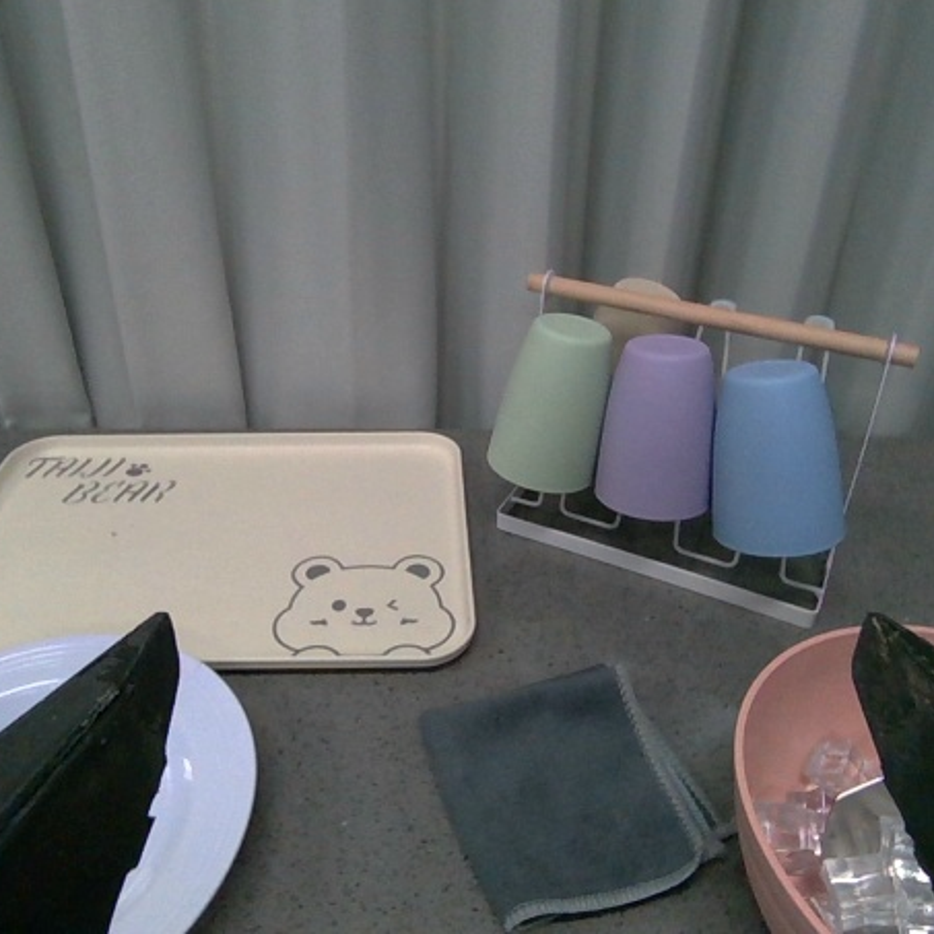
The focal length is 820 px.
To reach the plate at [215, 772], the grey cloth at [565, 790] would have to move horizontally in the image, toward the left.
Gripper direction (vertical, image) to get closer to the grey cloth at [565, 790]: down.
